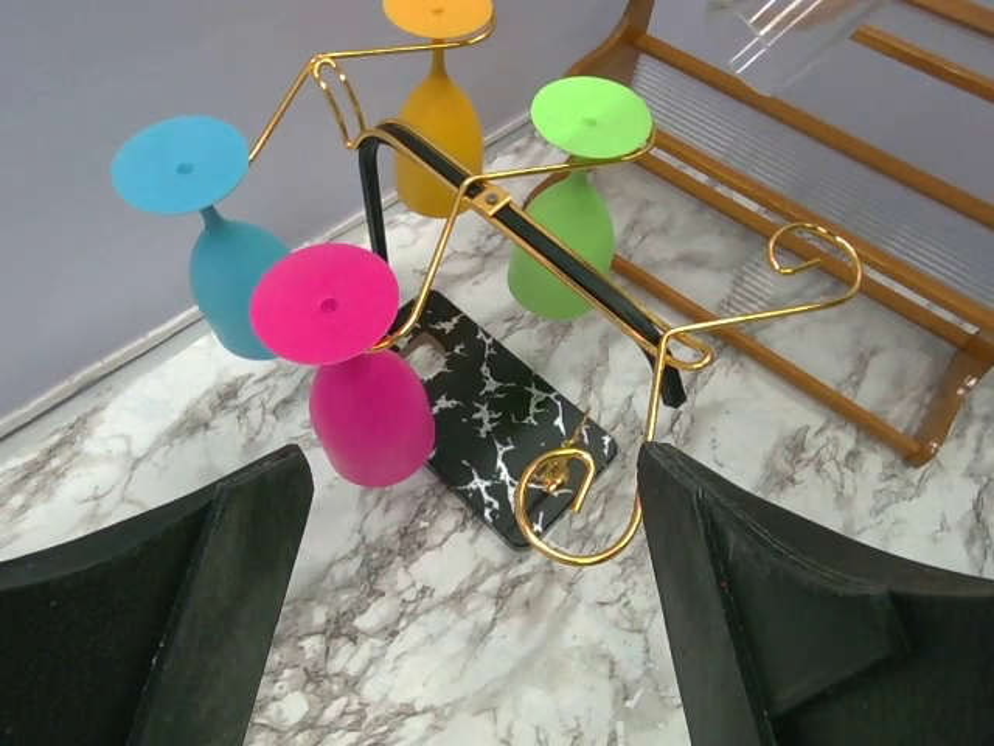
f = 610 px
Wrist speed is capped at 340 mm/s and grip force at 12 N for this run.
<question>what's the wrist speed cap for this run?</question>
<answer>340 mm/s</answer>
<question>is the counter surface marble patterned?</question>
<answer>Yes, it's a white and grey marble pattern.</answer>
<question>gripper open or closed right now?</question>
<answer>It's open.</answer>
<question>How far is the rack @ x=468, y=193 from the end of the gripper fingers?</question>
<answer>Around 24.6 cm to the rack @ x=468, y=193.</answer>
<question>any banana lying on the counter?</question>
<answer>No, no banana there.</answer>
